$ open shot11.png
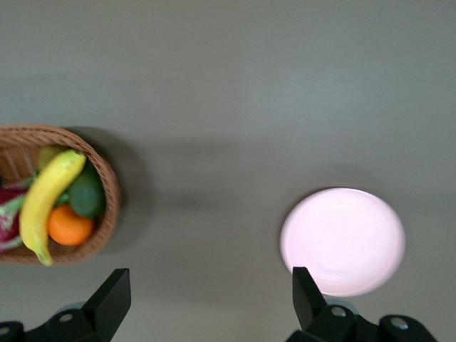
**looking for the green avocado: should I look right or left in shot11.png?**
left

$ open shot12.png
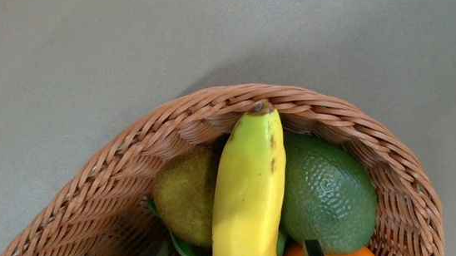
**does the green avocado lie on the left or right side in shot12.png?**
right

